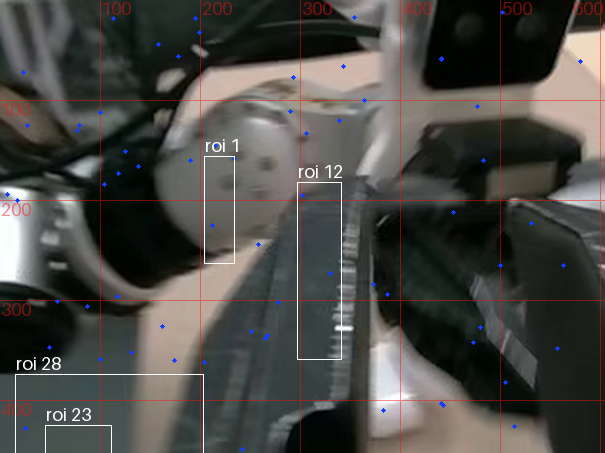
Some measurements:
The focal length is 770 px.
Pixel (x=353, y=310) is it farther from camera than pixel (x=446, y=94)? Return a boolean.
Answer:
false
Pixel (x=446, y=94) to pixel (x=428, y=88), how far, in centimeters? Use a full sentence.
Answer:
The actual distance between pixel (x=446, y=94) and pixel (x=428, y=88) is close to 0.6 cm.
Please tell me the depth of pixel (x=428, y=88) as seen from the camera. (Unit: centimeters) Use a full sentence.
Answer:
From where the picture was taken, pixel (x=428, y=88) is about 20.5 cm away.
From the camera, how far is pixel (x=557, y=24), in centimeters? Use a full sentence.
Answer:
Pixel (x=557, y=24) sits 19.7 cm from the camera.
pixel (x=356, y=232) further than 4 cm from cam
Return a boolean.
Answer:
true
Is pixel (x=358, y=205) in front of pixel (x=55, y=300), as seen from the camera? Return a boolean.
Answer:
true
